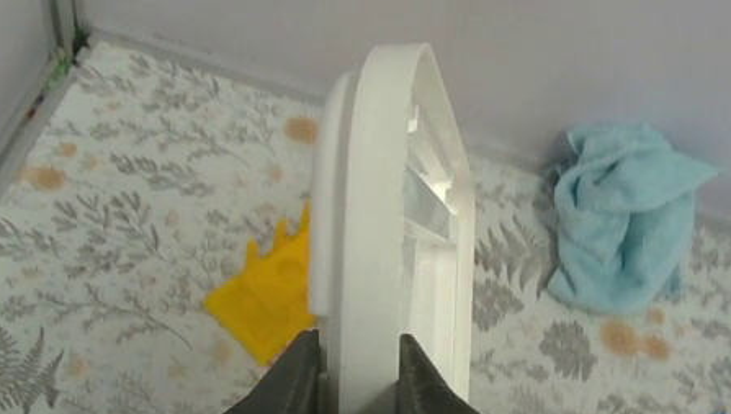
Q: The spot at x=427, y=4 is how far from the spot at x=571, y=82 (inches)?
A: 6.6
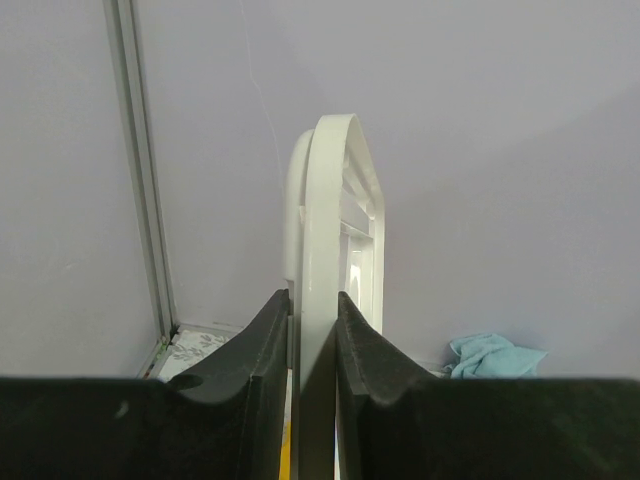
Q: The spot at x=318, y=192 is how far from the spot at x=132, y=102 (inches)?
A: 23.2
